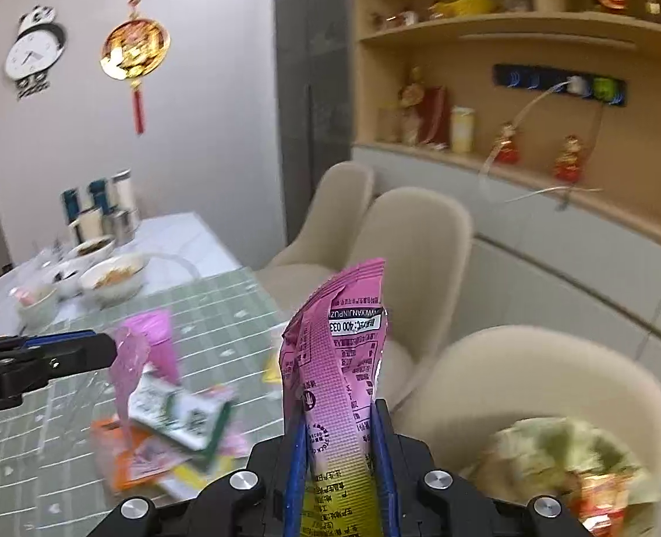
Prompt: Is the pink-and-yellow snack packet @ (337, 431) nearer than 0.05 meters to the camera or not? Return JSON.
Response: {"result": false}

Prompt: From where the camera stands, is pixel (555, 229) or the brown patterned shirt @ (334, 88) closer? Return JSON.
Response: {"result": null}

Prompt: Find the green table mat. Give the pixel, then the depth in metres. Return JSON.
Response: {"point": [64, 513], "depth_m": 0.257}

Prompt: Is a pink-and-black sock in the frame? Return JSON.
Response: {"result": false}

Prompt: depth check: pixel (336, 415) beyond pixel (105, 258)? Return JSON.
Response: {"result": false}

